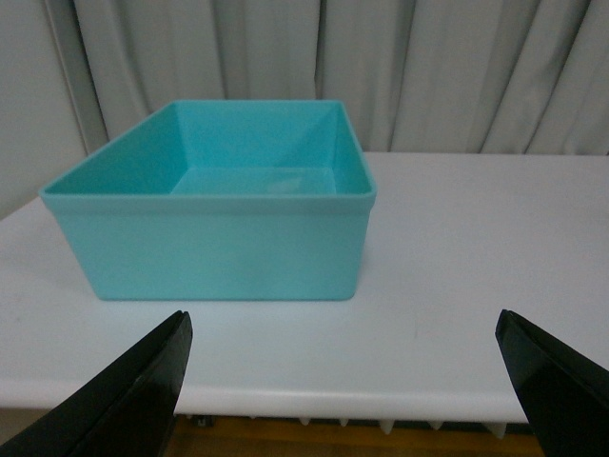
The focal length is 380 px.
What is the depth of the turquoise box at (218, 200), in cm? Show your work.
Actual size ≈ 24.0 cm
Edge pixels: (44, 200), (374, 200)
Size in the image = 374 - 44 = 330 px
Depth = focal length * actual size / size in the image = 380 * 24.0 / 330 = 27.6 cm
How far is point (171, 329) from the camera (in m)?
0.09
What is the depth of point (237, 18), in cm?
54.0
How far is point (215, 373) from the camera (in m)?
0.27
